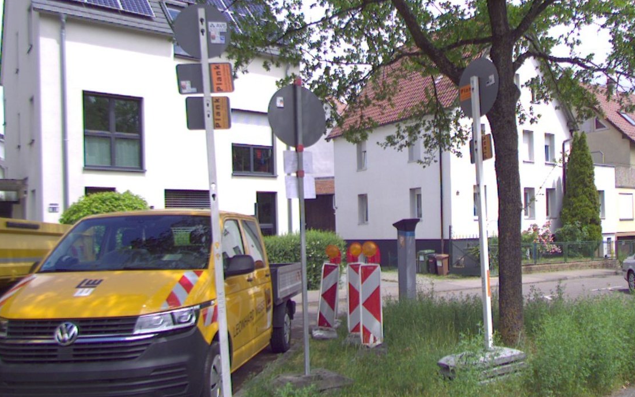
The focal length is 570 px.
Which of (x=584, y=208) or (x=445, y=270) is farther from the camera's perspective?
(x=584, y=208)

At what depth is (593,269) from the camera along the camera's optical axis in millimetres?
24581

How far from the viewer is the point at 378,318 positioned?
901 cm

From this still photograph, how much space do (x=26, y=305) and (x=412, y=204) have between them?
80.9 ft

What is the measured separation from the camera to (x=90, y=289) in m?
4.86

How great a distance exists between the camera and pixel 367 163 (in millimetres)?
31222

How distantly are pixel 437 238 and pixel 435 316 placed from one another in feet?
61.1

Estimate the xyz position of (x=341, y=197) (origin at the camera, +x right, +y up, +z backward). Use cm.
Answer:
(144, 5, -3349)

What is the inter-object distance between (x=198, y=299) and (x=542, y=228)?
25482mm

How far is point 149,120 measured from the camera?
18.9 m

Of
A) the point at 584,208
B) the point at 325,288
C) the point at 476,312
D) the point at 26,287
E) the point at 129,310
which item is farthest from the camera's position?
the point at 584,208

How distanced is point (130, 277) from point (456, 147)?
8.46 meters

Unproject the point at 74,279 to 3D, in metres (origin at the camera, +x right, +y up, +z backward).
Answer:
(-2.04, -0.67, -5.06)

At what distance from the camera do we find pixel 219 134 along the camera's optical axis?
14.8 feet

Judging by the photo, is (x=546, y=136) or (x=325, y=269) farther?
(x=546, y=136)

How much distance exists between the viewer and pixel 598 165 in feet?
104

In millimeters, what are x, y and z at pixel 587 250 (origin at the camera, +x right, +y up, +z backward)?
(14104, -2585, -28514)

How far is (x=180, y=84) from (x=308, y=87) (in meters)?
1.50

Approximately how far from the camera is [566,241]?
85.4 feet

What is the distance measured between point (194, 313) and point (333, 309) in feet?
10.3

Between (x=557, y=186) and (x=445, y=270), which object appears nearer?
(x=445, y=270)

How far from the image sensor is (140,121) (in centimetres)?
1898

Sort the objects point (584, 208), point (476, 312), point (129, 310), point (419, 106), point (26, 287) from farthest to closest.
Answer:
point (584, 208) → point (419, 106) → point (476, 312) → point (26, 287) → point (129, 310)
